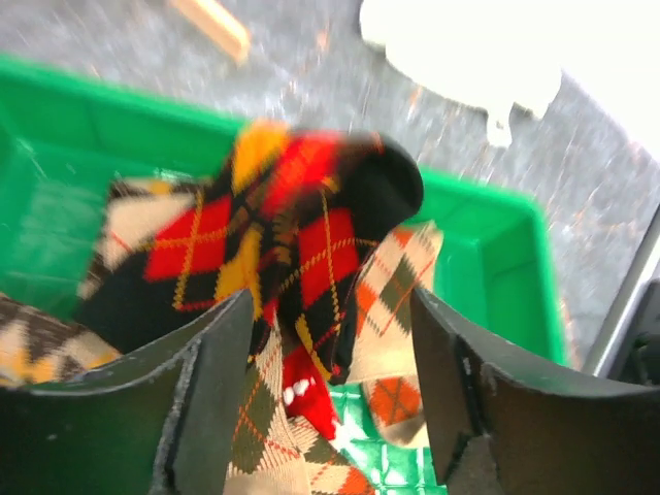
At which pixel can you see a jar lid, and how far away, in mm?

Not in the image.

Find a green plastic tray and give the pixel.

column 485, row 263

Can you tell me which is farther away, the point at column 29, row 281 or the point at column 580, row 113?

The point at column 580, row 113.

